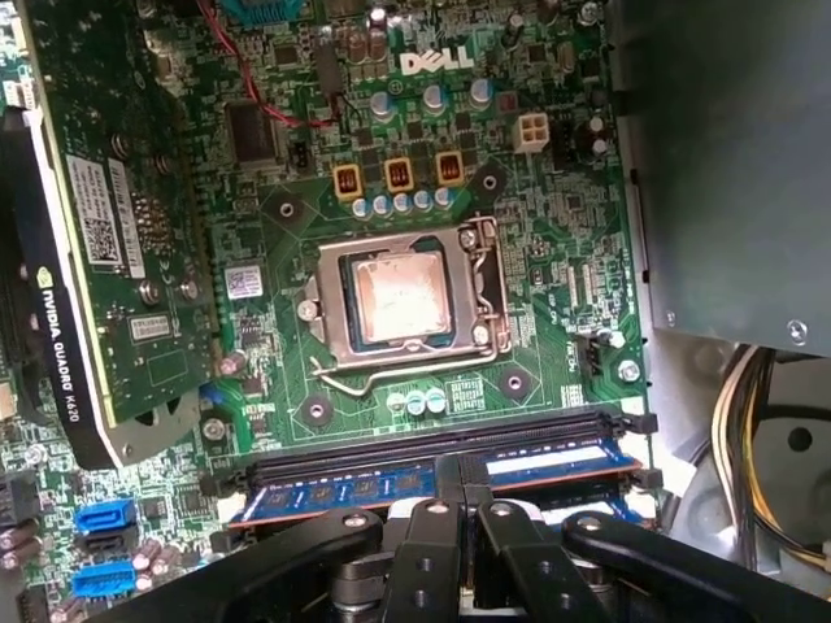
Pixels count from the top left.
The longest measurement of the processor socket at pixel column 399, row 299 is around 7.4 centimeters.
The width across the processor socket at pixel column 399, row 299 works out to 4.7 centimeters.
